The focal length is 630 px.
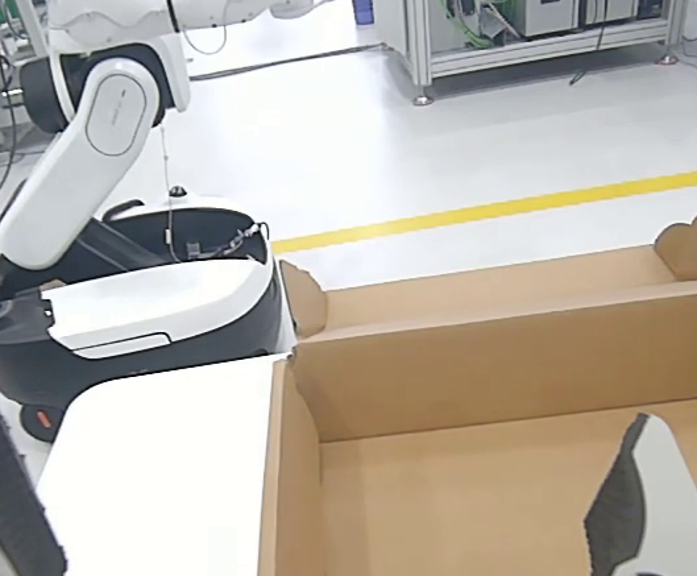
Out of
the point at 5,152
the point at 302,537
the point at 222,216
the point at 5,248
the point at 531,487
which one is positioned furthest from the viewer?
the point at 5,152

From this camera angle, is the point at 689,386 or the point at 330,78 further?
the point at 330,78

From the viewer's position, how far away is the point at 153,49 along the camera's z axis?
1.215 m

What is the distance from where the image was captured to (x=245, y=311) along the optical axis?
52.54 inches

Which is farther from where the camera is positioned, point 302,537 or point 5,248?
point 5,248

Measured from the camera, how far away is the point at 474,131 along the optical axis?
268.2 centimetres

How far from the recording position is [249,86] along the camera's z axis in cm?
356.6

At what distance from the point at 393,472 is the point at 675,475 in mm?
260

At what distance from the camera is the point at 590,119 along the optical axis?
262.8cm

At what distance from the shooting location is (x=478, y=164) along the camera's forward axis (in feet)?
7.951

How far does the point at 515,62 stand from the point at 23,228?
2407 millimetres

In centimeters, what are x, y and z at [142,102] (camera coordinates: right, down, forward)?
(-39.5, -35.6, 124.0)

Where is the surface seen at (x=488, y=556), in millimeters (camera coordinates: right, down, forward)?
(70, 132, 300)

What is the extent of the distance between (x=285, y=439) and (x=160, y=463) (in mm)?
137

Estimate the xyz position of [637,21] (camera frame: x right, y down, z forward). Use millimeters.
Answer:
(1307, -1200, 3115)

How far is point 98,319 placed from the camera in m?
1.263

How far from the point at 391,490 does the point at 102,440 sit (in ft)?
0.694

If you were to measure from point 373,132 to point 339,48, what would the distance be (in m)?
1.341

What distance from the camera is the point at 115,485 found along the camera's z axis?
38.6 cm

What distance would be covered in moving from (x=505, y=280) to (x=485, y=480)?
0.946ft

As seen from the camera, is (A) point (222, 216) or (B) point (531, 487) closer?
(B) point (531, 487)

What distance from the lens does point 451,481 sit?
1.129 feet

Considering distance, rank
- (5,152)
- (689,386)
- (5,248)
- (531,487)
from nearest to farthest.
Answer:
1. (531,487)
2. (689,386)
3. (5,248)
4. (5,152)
